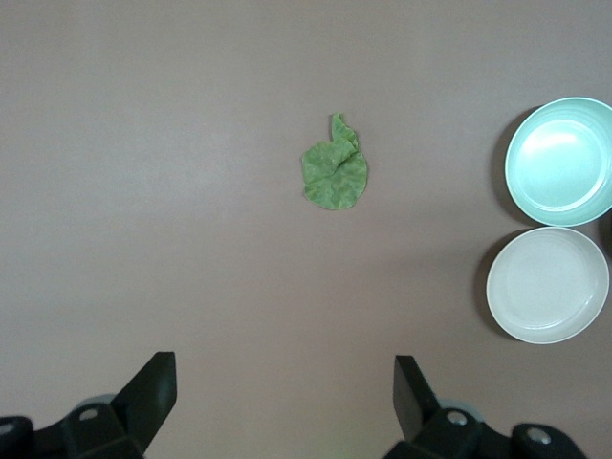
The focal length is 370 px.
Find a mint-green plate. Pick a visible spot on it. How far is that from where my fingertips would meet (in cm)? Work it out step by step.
Where the fingertips would meet: pixel (285, 373), depth ≈ 16.4 cm
Mint-green plate: pixel (559, 150), depth ≈ 58.4 cm
Ahead = object depth - fingertip depth = 58.4 - 16.4 = 42.0 cm
Right of the fingertips ≈ 40.9 cm
Down from the fingertips ≈ -19.4 cm
Distance = √(ahead² + right² + down²) = √(42.0² + 40.9² + (-19.4)²) = 61.8 cm
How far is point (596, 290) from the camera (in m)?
0.61
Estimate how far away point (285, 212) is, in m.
0.61
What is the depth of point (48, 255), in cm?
62.9
